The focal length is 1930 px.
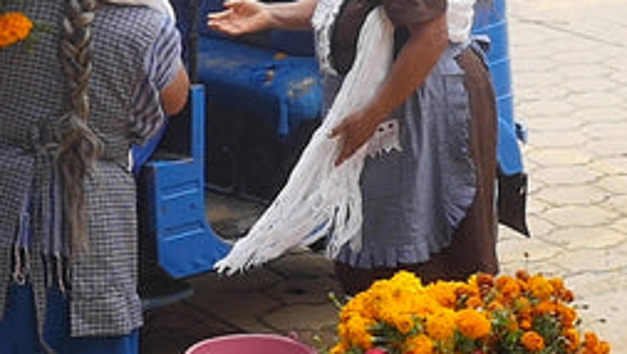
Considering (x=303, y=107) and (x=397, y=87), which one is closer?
(x=397, y=87)

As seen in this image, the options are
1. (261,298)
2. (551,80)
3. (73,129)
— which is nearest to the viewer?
(73,129)

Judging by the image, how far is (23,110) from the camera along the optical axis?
449cm

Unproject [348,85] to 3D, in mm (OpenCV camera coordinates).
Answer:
(93, -245, 5175)

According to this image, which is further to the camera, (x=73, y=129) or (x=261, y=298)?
(x=261, y=298)

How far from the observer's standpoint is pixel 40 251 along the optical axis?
178 inches

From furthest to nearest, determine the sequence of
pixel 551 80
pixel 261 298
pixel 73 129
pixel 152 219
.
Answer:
pixel 551 80 → pixel 261 298 → pixel 152 219 → pixel 73 129

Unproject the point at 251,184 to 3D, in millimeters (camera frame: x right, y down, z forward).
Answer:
(-215, 26, 6711)

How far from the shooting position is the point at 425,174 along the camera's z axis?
17.4ft

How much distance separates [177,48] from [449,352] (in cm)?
99

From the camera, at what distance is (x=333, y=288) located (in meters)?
6.98

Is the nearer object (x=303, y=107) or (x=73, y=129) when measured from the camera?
(x=73, y=129)

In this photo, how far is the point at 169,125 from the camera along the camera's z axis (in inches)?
229

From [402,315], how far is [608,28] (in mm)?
6425

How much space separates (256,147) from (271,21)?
1.36m

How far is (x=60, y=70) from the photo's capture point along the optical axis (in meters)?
4.47

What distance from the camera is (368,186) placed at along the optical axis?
5313 millimetres

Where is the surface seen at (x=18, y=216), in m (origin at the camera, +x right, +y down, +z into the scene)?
(-0.69, 0.09, 4.50)

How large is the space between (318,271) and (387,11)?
7.38 feet

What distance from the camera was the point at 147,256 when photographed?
5806 millimetres

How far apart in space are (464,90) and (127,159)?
1.13 metres

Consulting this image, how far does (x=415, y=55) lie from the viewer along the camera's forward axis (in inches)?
200

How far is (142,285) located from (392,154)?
103cm
